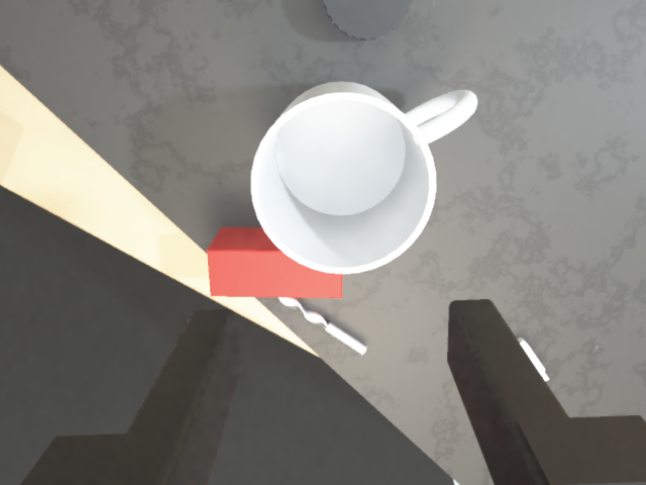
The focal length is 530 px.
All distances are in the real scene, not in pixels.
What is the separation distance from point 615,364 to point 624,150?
0.543ft

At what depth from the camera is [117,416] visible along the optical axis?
2.343 ft

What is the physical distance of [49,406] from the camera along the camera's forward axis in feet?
2.198

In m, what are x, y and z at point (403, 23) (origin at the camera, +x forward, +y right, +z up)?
(0.320, 0.049, 0.133)

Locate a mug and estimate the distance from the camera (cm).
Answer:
(350,175), 34.8 cm

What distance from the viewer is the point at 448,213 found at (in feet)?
1.182

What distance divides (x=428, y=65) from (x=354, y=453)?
77.1 centimetres

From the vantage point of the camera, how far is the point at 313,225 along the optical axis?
0.325 m

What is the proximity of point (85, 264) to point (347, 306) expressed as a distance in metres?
0.729

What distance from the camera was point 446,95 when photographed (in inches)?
11.74

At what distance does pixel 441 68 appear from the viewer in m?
0.328

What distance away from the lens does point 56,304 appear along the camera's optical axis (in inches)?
32.74

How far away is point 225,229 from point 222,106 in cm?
8.1

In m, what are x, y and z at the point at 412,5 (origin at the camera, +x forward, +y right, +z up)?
(0.316, 0.054, 0.143)

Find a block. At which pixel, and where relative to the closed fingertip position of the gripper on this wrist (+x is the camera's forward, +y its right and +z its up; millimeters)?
(262,269), offset (175, -43, 11)

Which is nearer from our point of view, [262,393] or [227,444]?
[227,444]

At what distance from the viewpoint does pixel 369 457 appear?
0.944 m

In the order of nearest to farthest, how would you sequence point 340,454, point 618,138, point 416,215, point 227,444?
1. point 416,215
2. point 618,138
3. point 227,444
4. point 340,454

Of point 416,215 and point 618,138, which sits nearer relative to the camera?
point 416,215
